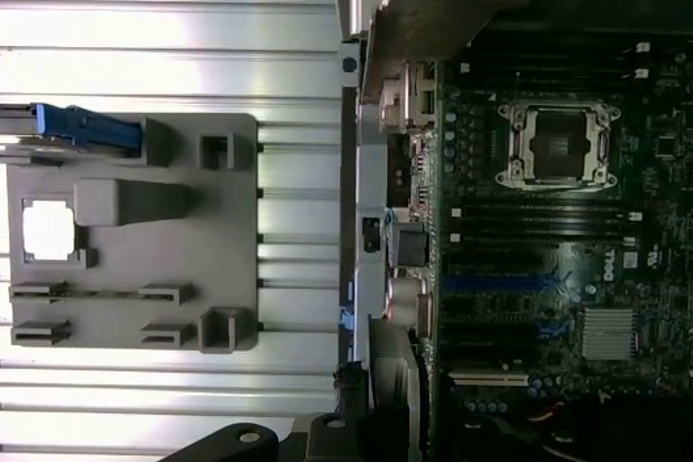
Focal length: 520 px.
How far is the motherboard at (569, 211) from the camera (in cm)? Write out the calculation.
Physical span ≈ 29.5 cm
Edges: (569, 49), (569, 397)
Apparent span = 397 − 49 = 348 px
Distance from the camera = focal length × physical span ÷ apparent span = 520 × 29.5 ÷ 348 = 44.1 cm
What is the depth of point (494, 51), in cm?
42.1
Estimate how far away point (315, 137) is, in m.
0.448
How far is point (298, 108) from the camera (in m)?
0.446
